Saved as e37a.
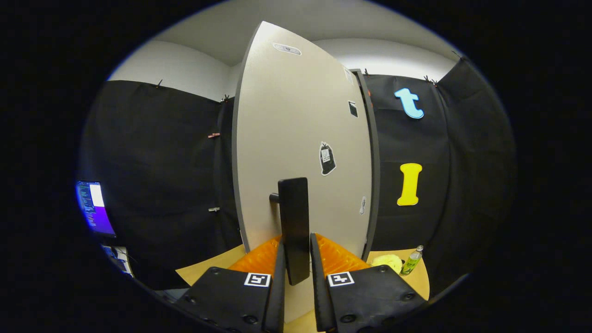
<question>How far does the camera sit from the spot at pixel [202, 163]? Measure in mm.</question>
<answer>Somewhere near 1050 millimeters.</answer>
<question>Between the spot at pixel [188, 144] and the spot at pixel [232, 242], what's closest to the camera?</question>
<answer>The spot at pixel [188, 144] sits closer.</answer>
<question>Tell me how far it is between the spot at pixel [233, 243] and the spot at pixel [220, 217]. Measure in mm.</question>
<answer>Looks like 283 millimeters.</answer>
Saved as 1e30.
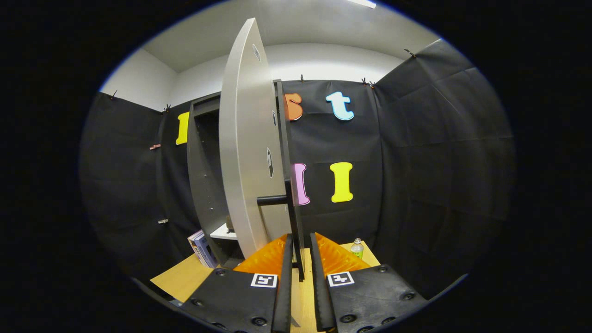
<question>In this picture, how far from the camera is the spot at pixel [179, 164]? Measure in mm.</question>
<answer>906 millimeters or so.</answer>
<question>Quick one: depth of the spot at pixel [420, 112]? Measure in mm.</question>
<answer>Roughly 583 millimeters.</answer>
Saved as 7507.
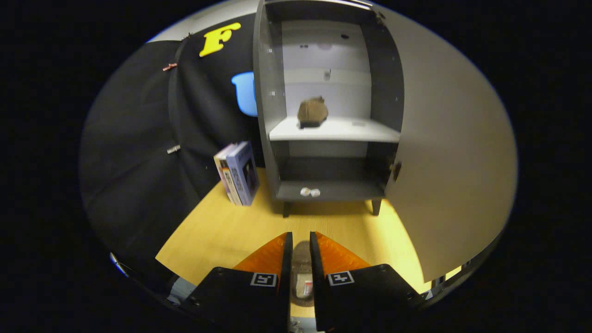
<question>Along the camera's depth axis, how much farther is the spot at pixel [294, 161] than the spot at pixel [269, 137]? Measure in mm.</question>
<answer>The gap is 304 millimeters.</answer>
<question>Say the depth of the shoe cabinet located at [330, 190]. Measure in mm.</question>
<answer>Roughly 462 millimeters.</answer>
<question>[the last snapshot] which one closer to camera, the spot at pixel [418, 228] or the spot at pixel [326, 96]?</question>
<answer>Closer: the spot at pixel [418, 228]</answer>
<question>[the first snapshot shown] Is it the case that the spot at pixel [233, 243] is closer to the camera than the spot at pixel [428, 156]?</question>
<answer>No.</answer>
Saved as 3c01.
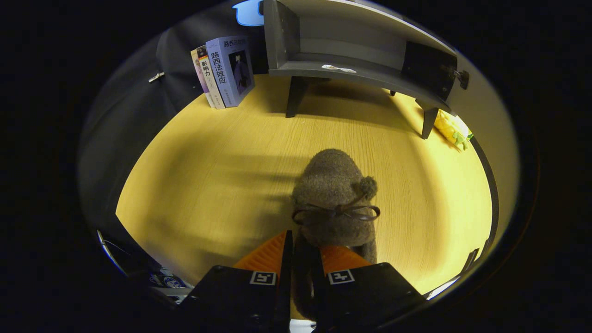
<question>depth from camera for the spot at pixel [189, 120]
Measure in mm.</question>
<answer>It's 314 millimeters away.</answer>
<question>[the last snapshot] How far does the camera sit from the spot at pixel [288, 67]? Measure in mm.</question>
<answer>Depth: 183 millimeters.</answer>
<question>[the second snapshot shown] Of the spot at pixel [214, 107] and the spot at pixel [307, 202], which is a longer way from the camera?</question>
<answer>The spot at pixel [307, 202] is the farther one.</answer>
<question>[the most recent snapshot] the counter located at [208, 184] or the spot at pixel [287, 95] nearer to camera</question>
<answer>Should be the counter located at [208, 184].</answer>
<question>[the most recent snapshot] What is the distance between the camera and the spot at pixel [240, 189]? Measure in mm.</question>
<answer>It's about 213 millimeters away.</answer>
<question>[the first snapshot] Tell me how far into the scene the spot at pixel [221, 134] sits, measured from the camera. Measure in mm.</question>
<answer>1183 millimeters, roughly.</answer>
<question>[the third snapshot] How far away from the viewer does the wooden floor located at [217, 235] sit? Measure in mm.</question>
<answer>The camera is 422 millimeters from the wooden floor located at [217, 235].</answer>
